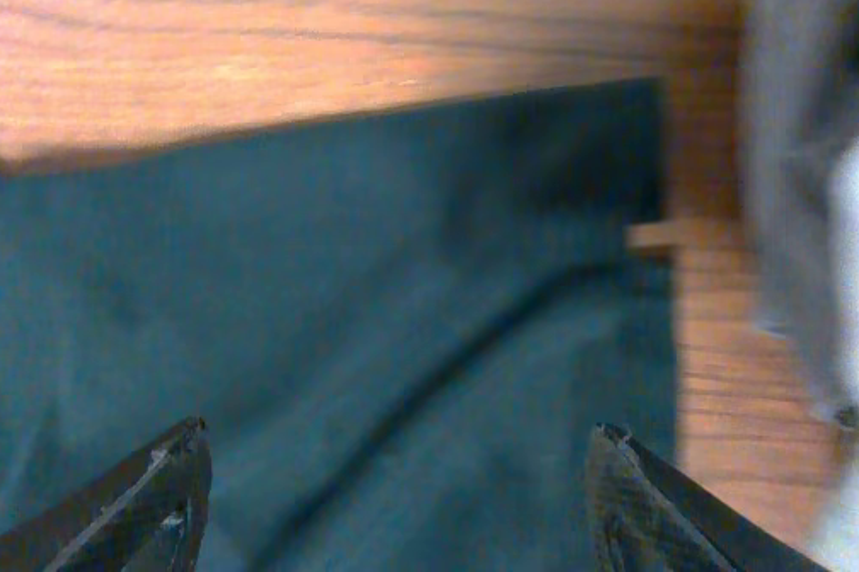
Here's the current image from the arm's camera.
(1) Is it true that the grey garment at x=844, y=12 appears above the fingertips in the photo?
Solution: Yes.
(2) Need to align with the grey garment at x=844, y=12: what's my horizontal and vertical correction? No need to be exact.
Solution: Right: 94 millimetres, up: 71 millimetres.
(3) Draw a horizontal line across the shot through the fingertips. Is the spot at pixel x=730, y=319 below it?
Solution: No.
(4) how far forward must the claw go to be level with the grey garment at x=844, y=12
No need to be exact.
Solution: 56 millimetres.
